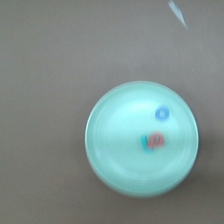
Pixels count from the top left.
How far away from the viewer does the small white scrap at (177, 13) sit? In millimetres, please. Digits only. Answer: 490
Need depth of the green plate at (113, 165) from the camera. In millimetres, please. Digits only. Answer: 520
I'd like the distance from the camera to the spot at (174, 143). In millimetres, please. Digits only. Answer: 499
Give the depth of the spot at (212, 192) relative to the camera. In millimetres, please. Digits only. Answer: 499
